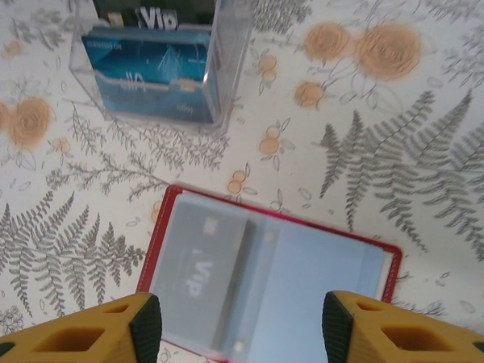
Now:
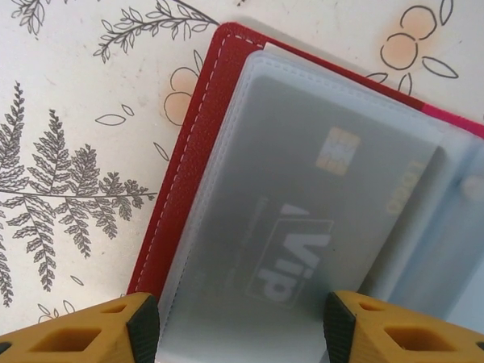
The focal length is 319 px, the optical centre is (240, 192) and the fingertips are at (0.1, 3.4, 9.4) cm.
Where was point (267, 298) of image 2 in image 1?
[190, 293]
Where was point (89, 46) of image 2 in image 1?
[125, 197]
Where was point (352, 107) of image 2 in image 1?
[214, 209]
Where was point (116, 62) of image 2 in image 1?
[134, 202]
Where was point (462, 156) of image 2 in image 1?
[260, 223]
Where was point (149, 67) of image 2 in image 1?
[146, 202]
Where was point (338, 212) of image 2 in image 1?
[215, 251]
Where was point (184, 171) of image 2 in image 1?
[156, 240]
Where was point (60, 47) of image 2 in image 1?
[115, 199]
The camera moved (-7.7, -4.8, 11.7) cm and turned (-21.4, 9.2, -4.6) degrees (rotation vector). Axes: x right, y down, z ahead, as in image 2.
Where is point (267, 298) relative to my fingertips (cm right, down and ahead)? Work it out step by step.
In image 1: (190, 293)
Lens distortion: small
With the camera's turn undone = (190, 293) rotated by (21.4, -9.2, 4.6) degrees = (135, 166)
Shift in x = 135 - 267 = -132 px
Pixels from centre = 135 - 240 = -105 px
Depth = (focal length * move right - pixels from centre * move ahead) / shift = (319 * (-7.7) - (-105) * 11.7) / (-132) = (-2456.3 - (-1228.5)) / (-132) = -1227.8 / (-132) = 9.3 cm
Right of the camera = (x - centre x) * depth / focal length = (267 - 240) * 9.3 / 319 = 0.8 cm
Down from the camera = (y - centre y) * depth / focal length = (298 - 192) * 9.3 / 319 = 3.1 cm
From the fingertips = (right, down, depth) - fingertips = (0.8, 3.1, 9.3) - (0.1, 3.4, 9.4) = (0.7, -0.3, -0.1) cm
Between the fingers? yes
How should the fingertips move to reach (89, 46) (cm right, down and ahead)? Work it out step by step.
In image 1: (125, 197)
Lens distortion: small
With the camera's turn undone = (125, 197) rotated by (21.4, -9.2, 4.6) degrees = (56, 54)
Shift in x = 56 - 89 = -33 px
Pixels from centre = 56 - 240 = -184 px
Depth = (focal length * move right - pixels from centre * move ahead) / shift = (319 * (-7.7) - (-184) * 11.7) / (-33) = (-2456.3 - (-2152.8)) / (-33) = -303.5 / (-33) = 9.2 cm
Right of the camera = (x - centre x) * depth / focal length = (89 - 240) * 9.2 / 319 = -4.4 cm
Down from the camera = (y - centre y) * depth / focal length = (46 - 192) * 9.2 / 319 = -4.2 cm
From the fingertips = (right, down, depth) - fingertips = (-4.4, -4.2, 9.2) - (0.1, 3.4, 9.4) = (-4.5, -7.6, -0.2) cm
Between the fingers? no
